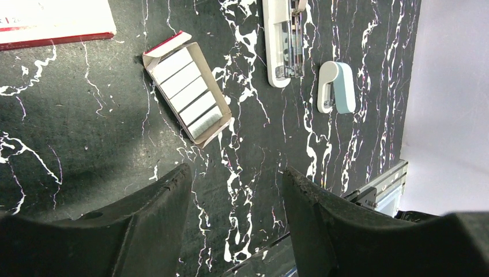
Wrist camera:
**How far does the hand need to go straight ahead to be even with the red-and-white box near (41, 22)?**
4.6 cm

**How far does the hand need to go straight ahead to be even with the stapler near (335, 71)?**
17.7 cm

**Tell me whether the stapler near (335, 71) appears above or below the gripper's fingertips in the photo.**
above

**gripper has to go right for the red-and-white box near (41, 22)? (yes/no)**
no

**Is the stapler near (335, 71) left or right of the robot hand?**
right

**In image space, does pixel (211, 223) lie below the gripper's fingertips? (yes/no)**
yes

